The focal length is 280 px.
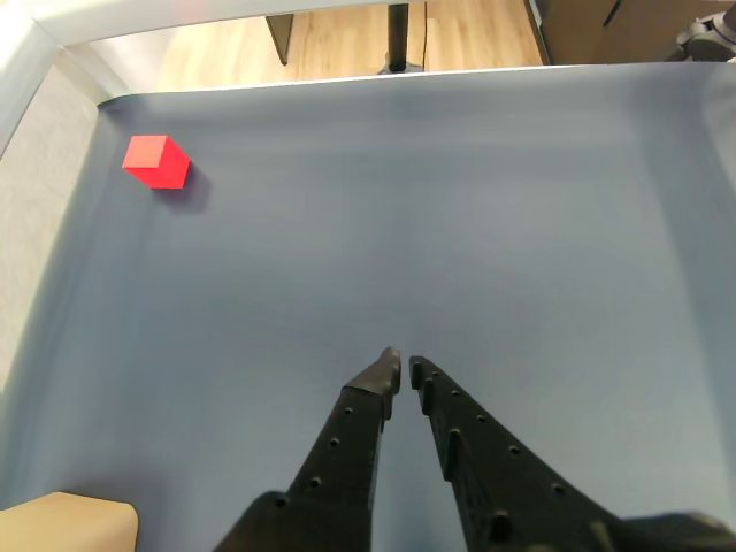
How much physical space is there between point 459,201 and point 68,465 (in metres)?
0.345

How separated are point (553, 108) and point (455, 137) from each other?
8.5 cm

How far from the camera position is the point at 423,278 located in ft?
0.685

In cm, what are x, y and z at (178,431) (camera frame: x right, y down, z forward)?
(-12.5, 10.8, 19.5)

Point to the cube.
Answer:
(156, 160)

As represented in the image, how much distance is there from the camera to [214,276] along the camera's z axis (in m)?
0.223

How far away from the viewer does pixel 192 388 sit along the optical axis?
0.202 m

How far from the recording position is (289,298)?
213mm

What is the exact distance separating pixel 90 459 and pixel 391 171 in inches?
12.10

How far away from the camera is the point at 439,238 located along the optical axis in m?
0.216

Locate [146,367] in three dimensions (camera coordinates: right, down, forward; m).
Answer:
(-0.157, 0.068, 0.209)

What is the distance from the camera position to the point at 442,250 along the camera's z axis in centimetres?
21.4

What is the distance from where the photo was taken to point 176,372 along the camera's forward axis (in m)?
0.206

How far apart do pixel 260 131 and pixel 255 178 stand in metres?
0.049

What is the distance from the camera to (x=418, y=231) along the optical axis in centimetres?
21.9
